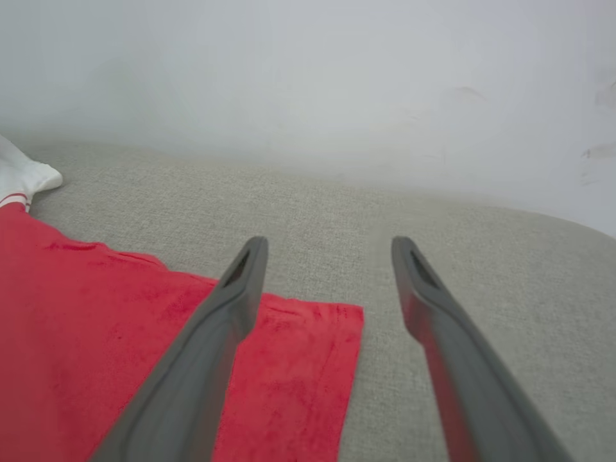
What is the distance between the pale wall near column 367, row 77 and the point at column 469, row 49, measured point to point?
[A] 12.5 centimeters
[B] 22.9 centimeters
Answer:
A
How far from the camera would you say the pale wall near column 367, row 77 is?
[A] 19.6 centimeters
[B] 40.2 centimeters
Answer:
B
depth check: the point at column 469, row 49 vs the point at column 24, row 120, which is farther
[A] the point at column 24, row 120
[B] the point at column 469, row 49
Answer:
A
